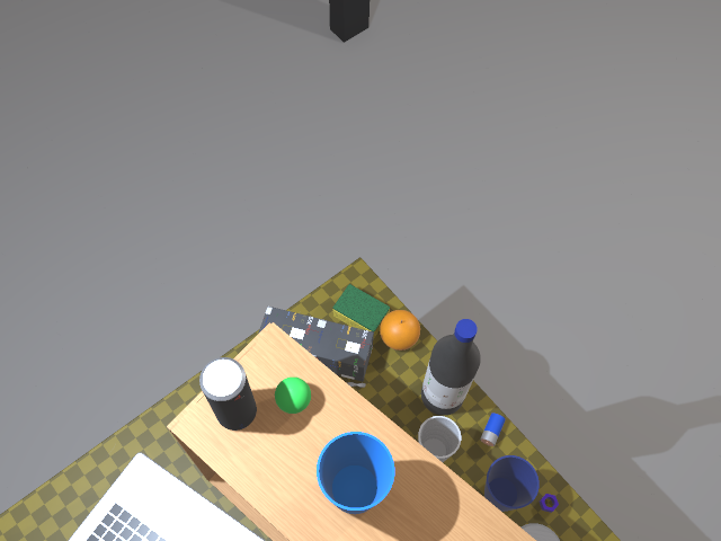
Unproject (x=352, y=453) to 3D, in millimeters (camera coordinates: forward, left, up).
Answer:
(941, 10, -223)

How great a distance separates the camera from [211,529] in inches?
48.64

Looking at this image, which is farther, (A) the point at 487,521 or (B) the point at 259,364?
(B) the point at 259,364

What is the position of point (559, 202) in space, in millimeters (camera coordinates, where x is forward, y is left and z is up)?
(2345, -605, 207)

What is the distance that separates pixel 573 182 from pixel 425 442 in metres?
1.325

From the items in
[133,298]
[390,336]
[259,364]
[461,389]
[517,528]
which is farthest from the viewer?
[133,298]

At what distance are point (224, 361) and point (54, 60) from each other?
80.21 inches

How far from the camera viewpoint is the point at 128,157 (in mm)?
2391

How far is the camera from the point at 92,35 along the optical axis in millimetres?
2613

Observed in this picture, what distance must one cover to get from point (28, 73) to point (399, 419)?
1896mm

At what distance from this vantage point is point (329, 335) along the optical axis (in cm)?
132.5

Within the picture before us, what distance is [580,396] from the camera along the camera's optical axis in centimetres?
206.8

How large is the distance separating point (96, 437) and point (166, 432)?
779 millimetres

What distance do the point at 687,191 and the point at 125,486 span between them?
6.155 ft

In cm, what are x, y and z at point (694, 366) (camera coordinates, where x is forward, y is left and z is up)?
(211.2, -91.5, -26.4)

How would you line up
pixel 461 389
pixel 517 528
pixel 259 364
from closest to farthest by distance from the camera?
1. pixel 517 528
2. pixel 259 364
3. pixel 461 389

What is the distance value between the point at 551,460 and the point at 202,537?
3.496ft

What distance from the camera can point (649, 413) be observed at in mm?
2051

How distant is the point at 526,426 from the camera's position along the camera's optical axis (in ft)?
6.654

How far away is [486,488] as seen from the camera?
1222 mm

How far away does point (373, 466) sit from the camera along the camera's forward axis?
0.950 metres

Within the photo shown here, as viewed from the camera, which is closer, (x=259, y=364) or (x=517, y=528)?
(x=517, y=528)

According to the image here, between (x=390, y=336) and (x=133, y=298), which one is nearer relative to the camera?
(x=390, y=336)
